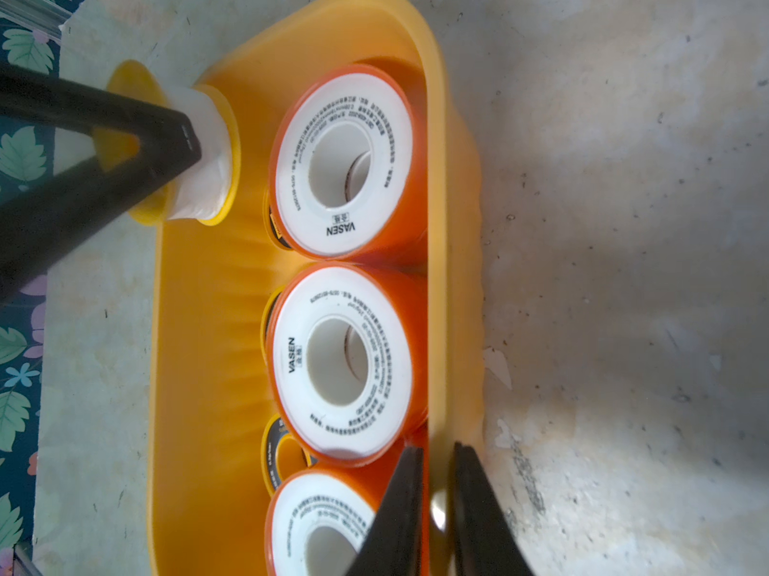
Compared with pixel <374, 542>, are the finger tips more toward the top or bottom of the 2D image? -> top
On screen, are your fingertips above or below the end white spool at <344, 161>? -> below
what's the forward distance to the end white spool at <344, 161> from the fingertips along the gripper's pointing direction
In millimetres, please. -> 77 mm
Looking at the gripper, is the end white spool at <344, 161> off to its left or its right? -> left
